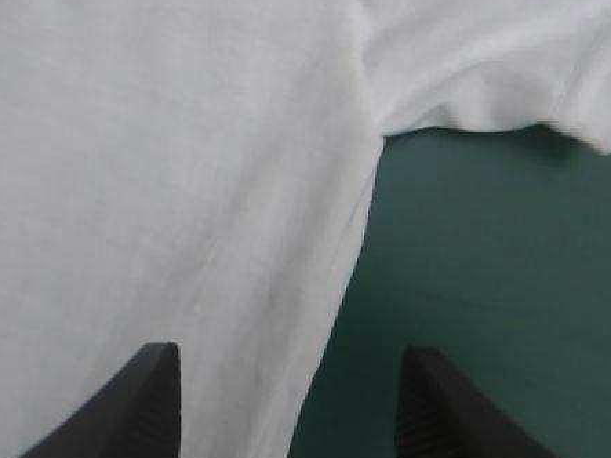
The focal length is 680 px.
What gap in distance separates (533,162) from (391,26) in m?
0.060

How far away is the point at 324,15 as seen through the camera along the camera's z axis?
0.209 m

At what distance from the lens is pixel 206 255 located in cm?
19.7

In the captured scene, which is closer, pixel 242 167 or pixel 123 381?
pixel 123 381

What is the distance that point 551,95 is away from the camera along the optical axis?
0.205 metres

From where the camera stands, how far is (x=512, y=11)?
0.687 ft

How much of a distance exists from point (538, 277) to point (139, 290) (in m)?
0.116

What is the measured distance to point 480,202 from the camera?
205mm

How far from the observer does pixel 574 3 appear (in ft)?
0.684

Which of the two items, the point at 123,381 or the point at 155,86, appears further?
the point at 155,86

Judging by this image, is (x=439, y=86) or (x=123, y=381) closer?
(x=123, y=381)

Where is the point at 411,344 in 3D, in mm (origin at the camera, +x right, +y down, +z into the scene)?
(31, 34, 201)

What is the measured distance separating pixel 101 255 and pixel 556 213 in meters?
0.134

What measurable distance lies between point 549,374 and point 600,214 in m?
0.049

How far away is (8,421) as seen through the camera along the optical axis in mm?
196

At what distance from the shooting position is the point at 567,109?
0.670ft

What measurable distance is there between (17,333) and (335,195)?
0.101m

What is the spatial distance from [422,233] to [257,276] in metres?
0.051

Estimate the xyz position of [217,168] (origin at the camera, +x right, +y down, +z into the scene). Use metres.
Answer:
(-0.026, -0.018, 0.201)

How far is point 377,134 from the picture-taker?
206 millimetres

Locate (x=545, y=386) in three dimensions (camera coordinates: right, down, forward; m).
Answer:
(0.068, 0.045, 0.199)
